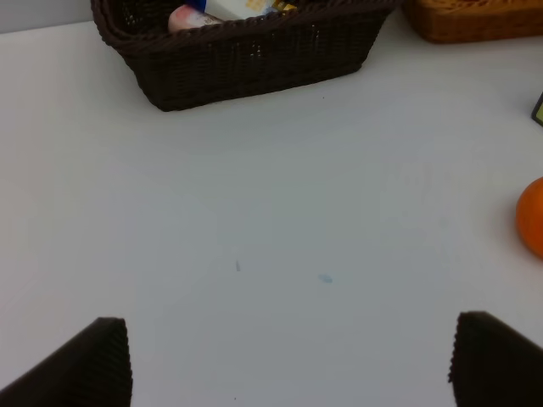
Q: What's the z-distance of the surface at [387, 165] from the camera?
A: ~49.7 cm
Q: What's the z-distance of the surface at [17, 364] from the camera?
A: ~37.8 cm
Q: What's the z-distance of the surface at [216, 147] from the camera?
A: ~50.7 cm
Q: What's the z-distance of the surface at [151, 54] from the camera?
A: ~45.4 cm
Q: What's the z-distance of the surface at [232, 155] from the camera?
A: ~50.1 cm
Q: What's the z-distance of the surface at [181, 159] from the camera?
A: ~49.7 cm
